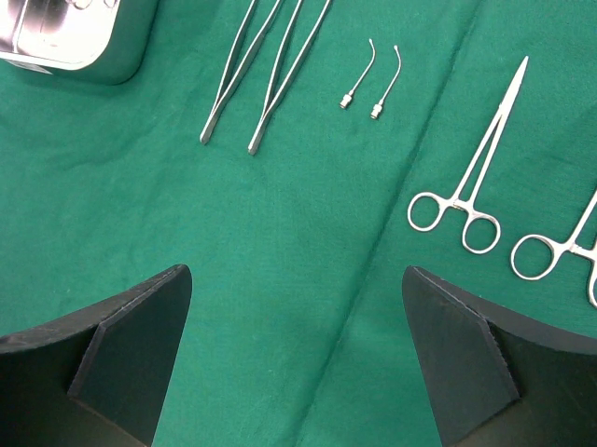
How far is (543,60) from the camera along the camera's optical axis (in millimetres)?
226

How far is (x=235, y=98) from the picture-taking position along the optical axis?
27.8 centimetres

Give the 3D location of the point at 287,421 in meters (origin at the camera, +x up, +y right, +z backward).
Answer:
(-0.135, -0.006, -0.247)

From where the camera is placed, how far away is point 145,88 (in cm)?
29.8

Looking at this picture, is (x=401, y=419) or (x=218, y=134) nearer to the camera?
(x=401, y=419)

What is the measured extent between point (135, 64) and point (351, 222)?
21.6 cm

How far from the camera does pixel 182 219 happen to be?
0.920ft

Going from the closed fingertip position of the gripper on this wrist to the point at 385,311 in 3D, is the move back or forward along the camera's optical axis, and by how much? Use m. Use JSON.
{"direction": "forward", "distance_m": 0.088}

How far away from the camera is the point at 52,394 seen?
68 millimetres

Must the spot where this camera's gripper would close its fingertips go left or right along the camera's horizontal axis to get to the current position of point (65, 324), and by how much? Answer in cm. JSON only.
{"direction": "left", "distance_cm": 5.2}

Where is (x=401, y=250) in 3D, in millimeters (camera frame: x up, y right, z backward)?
(-18, 68, -238)

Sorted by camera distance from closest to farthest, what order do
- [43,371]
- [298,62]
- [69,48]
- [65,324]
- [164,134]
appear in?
[43,371] < [65,324] < [298,62] < [164,134] < [69,48]

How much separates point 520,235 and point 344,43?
0.174 meters

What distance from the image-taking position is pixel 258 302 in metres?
0.259

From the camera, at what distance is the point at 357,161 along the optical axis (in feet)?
0.819

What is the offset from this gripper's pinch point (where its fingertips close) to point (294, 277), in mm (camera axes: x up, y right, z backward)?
(-19, 1, -105)

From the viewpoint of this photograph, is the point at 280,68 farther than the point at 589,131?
Yes

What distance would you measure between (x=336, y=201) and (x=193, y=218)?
0.109m

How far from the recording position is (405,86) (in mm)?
246

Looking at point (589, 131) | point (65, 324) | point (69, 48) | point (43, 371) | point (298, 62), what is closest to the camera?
point (43, 371)

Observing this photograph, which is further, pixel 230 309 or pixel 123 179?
pixel 123 179

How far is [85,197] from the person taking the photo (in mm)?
305

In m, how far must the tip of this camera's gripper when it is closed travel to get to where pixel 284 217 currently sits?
0.113

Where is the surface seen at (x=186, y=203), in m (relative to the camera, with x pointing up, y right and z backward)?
(0.014, -0.084, -0.281)

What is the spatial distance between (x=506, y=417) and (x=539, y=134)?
0.677ft

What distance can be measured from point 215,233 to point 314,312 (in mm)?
92

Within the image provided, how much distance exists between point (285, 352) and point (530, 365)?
8.00 inches
